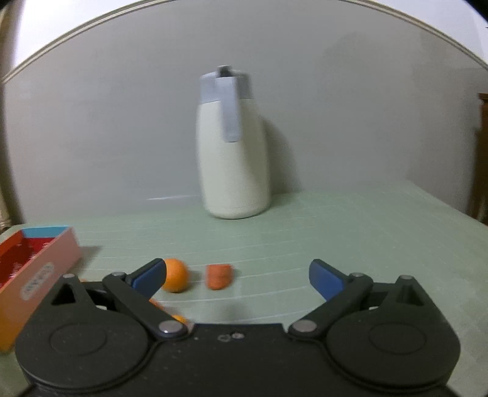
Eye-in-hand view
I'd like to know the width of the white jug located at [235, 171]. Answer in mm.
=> approx. 125 millimeters
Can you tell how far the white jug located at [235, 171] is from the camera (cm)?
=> approx. 37.6 centimeters
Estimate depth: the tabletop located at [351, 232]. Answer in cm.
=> approx. 31.8 centimeters
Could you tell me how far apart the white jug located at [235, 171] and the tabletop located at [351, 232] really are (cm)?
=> approx. 21.2 centimeters
